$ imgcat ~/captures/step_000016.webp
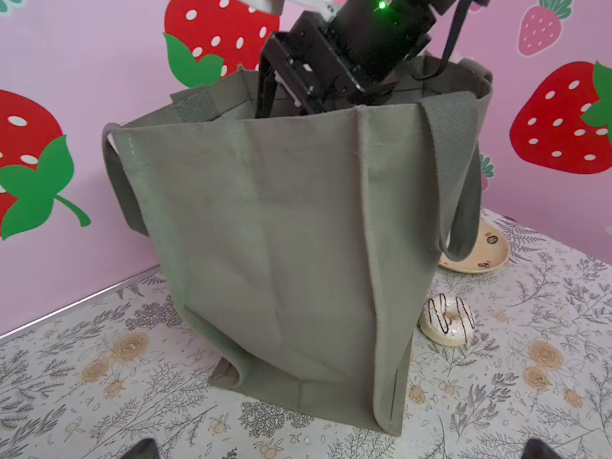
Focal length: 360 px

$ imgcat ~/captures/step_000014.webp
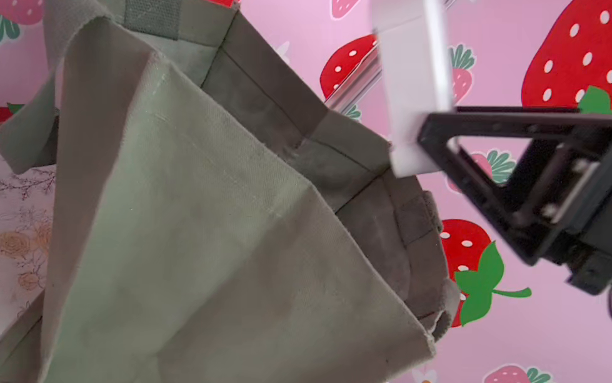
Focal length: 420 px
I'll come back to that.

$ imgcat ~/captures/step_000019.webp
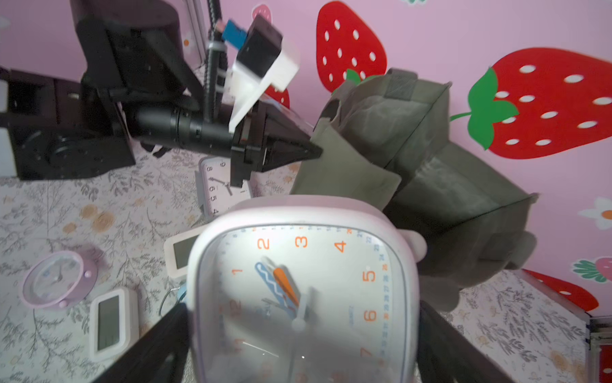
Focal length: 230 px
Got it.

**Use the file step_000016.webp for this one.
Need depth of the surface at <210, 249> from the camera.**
320 millimetres

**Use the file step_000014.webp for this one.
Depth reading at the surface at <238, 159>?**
220 millimetres

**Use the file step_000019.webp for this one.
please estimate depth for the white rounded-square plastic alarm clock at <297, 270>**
91 millimetres

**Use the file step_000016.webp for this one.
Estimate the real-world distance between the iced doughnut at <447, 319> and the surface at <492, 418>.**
109 millimetres

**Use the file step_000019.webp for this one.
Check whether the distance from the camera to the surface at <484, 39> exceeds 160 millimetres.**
yes

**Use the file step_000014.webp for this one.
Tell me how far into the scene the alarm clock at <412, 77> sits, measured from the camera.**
226 millimetres

